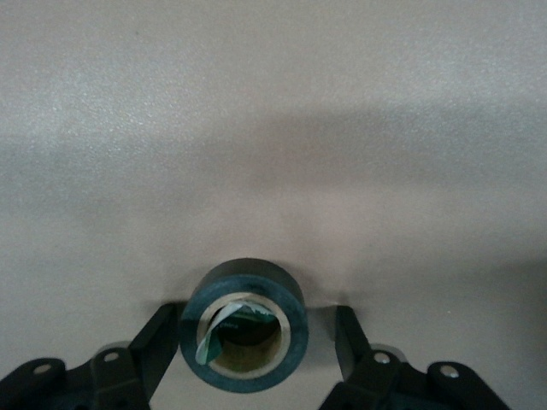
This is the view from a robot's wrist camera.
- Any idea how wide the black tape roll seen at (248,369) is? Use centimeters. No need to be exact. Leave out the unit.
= 5
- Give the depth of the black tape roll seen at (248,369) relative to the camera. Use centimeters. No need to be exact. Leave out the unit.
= 13
